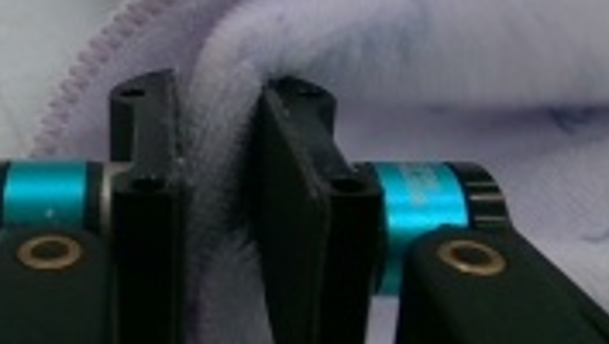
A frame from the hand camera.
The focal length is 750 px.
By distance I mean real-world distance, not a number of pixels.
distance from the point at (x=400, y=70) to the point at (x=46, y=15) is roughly 66 millimetres
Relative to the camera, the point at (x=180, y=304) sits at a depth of 78 millimetres.
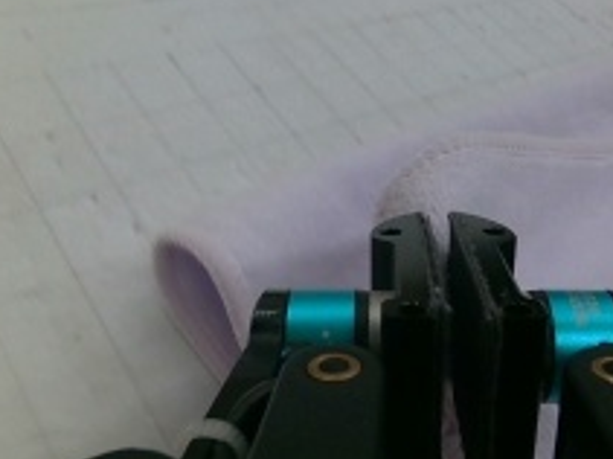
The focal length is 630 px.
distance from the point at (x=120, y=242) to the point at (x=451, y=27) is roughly 184 millimetres
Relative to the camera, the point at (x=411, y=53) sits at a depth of 255 millimetres.
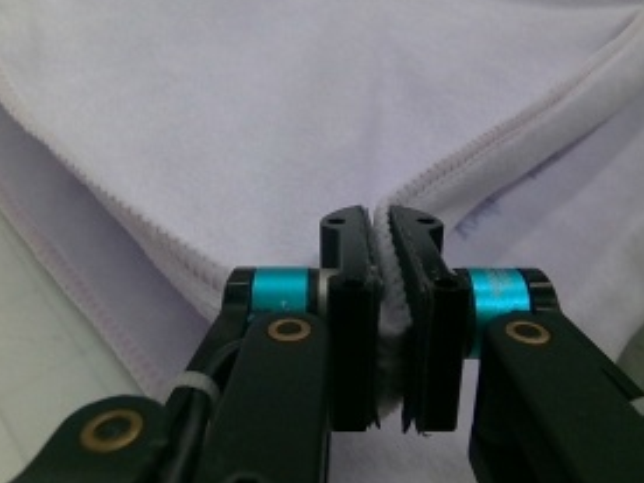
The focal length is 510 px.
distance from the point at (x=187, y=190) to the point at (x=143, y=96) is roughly 49 millimetres
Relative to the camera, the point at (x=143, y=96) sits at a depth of 182 millimetres.
